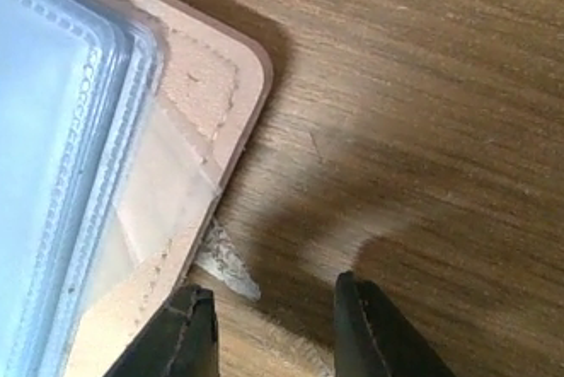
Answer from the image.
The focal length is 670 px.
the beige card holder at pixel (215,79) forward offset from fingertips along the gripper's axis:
1.0 centimetres.
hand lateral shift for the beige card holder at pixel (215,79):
Left by 0.8 centimetres.
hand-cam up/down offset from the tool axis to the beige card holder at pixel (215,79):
Up by 3.3 centimetres.
